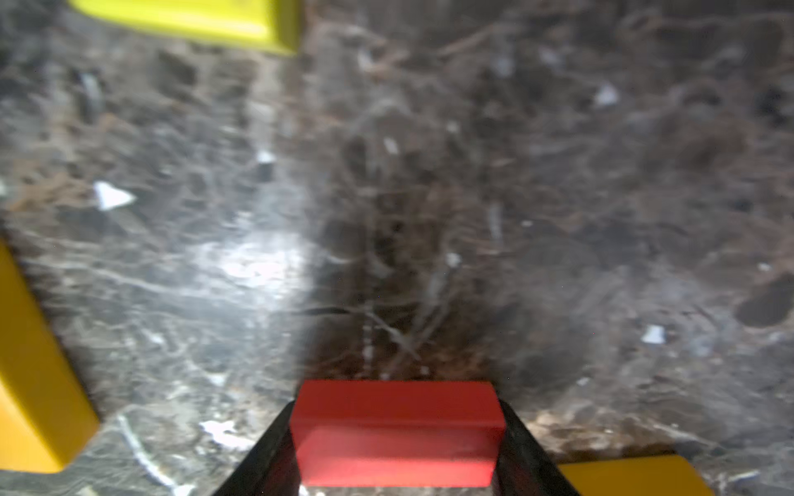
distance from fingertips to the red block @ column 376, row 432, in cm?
1.8 cm
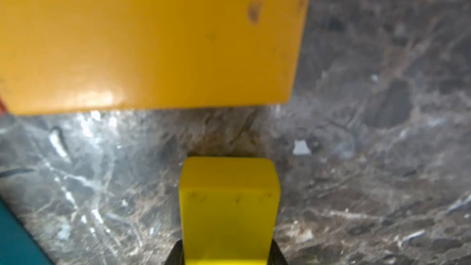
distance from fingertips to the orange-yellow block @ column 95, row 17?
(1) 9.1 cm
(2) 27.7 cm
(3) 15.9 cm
1
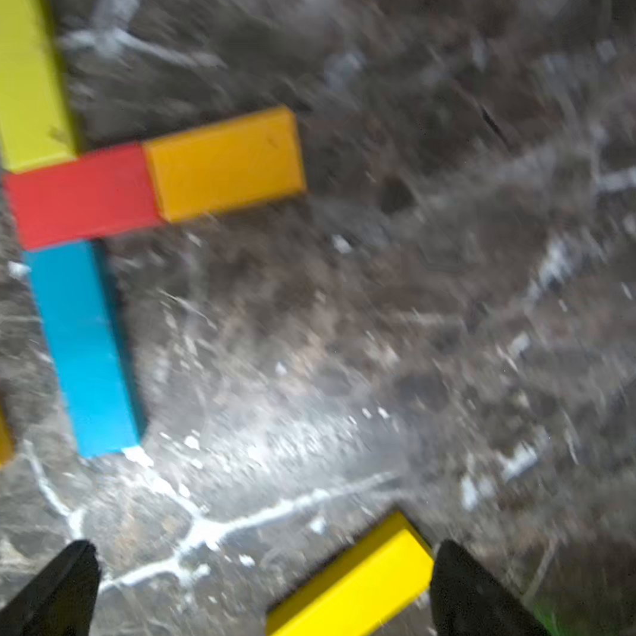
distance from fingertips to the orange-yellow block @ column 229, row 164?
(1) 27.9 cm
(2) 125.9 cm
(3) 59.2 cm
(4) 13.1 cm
4
